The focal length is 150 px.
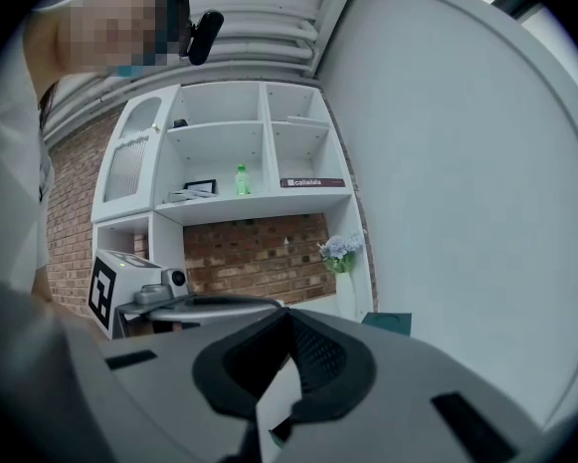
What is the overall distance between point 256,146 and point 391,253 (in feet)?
2.887

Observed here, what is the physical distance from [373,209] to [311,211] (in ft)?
1.337

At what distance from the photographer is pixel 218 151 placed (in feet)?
2.055

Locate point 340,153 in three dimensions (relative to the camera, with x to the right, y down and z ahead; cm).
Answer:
(21.4, -32.5, 57.1)

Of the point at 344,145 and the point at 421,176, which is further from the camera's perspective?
the point at 344,145

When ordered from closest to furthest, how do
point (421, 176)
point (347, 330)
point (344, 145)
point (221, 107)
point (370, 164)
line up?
point (347, 330) < point (421, 176) < point (221, 107) < point (370, 164) < point (344, 145)

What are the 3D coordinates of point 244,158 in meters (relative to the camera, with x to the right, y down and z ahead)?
(-0.228, -0.371, 0.713)

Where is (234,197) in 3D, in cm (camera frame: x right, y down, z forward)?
(-16.9, -10.5, 44.6)

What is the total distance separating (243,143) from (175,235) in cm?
48.6

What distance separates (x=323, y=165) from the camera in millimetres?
683

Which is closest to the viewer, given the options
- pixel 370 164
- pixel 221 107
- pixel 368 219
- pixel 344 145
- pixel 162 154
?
pixel 162 154

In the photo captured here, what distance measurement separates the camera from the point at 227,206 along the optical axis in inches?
19.35

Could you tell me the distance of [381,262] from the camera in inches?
31.34

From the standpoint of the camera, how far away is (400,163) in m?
0.593

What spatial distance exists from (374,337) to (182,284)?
0.184 metres

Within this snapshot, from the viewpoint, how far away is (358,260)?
1.765 feet

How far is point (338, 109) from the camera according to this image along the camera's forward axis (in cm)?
96.1

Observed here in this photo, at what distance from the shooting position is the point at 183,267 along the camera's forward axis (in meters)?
0.551

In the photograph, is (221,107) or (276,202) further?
(221,107)

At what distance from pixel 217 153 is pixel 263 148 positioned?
234mm

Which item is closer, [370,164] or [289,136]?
[289,136]

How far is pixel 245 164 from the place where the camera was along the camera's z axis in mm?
720

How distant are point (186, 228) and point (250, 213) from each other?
0.363 m
